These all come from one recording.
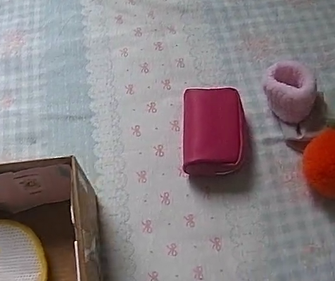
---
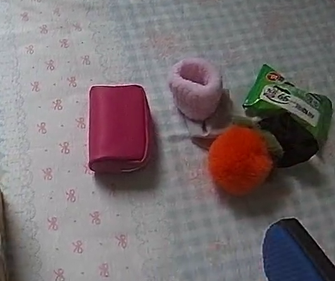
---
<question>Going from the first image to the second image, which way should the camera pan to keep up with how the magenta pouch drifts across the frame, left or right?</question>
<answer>left</answer>
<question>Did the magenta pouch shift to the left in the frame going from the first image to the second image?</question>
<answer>yes</answer>
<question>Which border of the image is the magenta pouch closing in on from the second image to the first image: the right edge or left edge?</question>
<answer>right edge</answer>
